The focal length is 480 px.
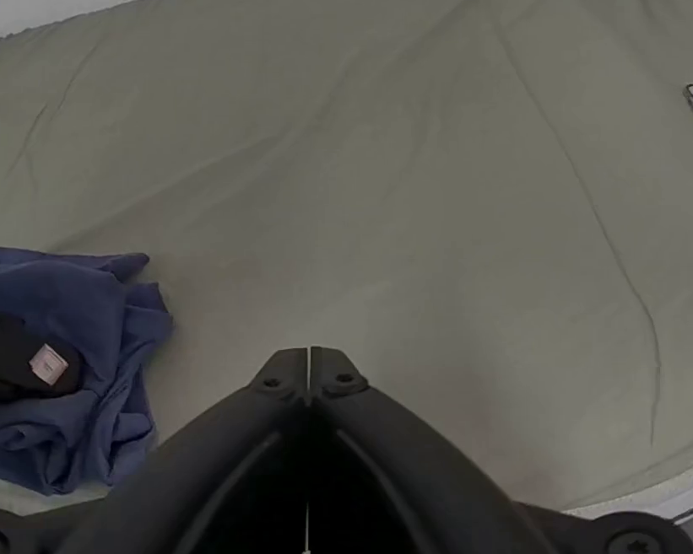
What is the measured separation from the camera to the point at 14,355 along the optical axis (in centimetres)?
21.9

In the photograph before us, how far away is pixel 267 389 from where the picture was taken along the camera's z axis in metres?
0.096

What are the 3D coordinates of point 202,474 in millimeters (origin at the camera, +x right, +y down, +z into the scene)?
(-22, 33, 72)

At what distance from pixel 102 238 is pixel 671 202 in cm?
47.5

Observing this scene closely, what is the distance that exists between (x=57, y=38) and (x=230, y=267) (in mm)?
915

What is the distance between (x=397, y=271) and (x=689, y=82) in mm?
394

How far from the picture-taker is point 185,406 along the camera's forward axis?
0.929ft

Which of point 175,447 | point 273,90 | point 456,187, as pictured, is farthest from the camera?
point 273,90

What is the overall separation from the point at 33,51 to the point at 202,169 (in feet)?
2.586

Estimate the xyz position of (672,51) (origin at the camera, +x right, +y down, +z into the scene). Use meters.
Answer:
(0.394, -0.236, 0.440)

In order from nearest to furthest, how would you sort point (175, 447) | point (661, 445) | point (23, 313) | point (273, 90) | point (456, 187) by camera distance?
point (175, 447) < point (661, 445) < point (23, 313) < point (456, 187) < point (273, 90)

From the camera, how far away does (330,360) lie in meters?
0.110

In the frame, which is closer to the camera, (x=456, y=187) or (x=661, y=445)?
(x=661, y=445)

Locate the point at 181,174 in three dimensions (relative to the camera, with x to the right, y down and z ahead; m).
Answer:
(-0.156, -0.093, 0.428)

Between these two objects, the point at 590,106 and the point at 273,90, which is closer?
the point at 590,106

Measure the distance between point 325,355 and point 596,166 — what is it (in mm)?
343

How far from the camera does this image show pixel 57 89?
0.625m

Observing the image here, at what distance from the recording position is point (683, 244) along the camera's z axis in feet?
0.983

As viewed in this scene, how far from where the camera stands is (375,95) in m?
0.468

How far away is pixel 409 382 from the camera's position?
27.8 centimetres

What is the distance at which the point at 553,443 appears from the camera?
242 millimetres

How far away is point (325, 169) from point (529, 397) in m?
0.249

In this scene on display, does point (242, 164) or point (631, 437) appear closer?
point (631, 437)
